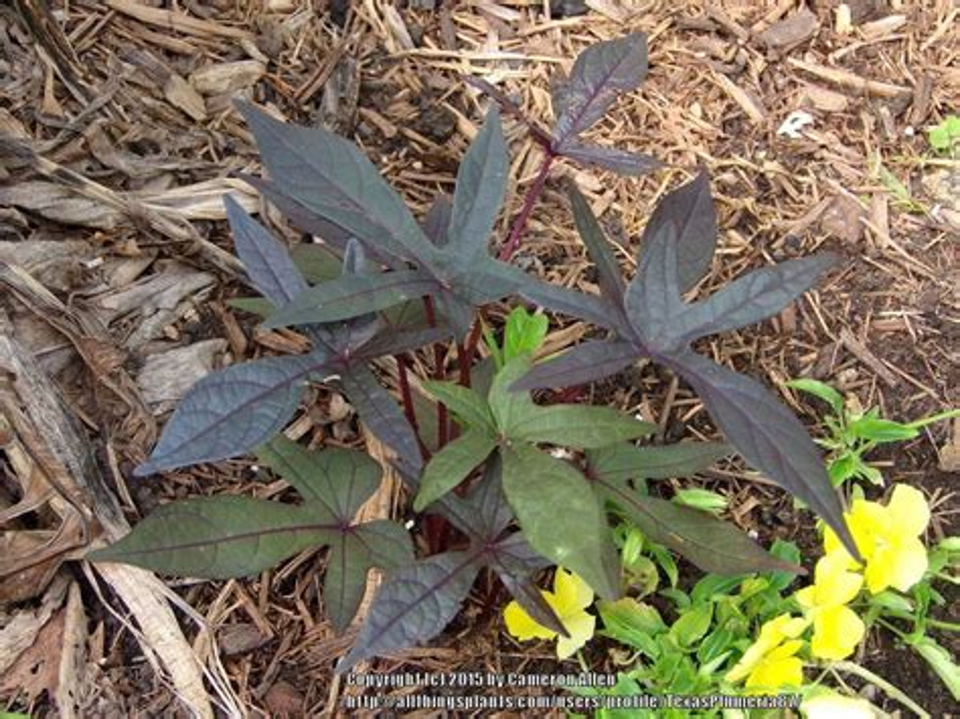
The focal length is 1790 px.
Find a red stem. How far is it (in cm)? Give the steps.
Location: (527, 207)
Edge pixels: (503, 260), (551, 150)
Span in the image = √((551 − 503)² + (260 − 150)²) = 120 px
True span ≈ 5.0 cm
Distance = focal length × true span ÷ span in the image = 1790 × 5.0 ÷ 120 = 74.6 cm
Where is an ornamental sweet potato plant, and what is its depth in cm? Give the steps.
Location: (487, 406)
Edge pixels: (140, 466), (833, 260)
Span in the image = √((833 − 140)² + (466 − 260)²) = 723 px
True span ≈ 27.0 cm
Distance = focal length × true span ÷ span in the image = 1790 × 27.0 ÷ 723 = 66.8 cm
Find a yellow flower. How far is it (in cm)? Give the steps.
Location: (888, 539)
Edge pixels: (877, 592), (900, 485)
Span in the image = √((900 − 877)² + (592 − 485)²) = 109 px
True span ≈ 4.4 cm
Distance = focal length × true span ÷ span in the image = 1790 × 4.4 ÷ 109 = 72.3 cm
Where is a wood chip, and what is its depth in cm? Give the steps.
Location: (851, 80)
Edge pixels: (788, 61), (908, 96)
Span in the image = √((908 − 788)² + (96 − 61)²) = 125 px
True span ≈ 6.7 cm
Distance = focal length × true span ÷ span in the image = 1790 × 6.7 ÷ 125 = 95.9 cm
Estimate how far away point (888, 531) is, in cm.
71.8
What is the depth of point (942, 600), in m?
0.765
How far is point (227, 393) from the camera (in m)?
0.637
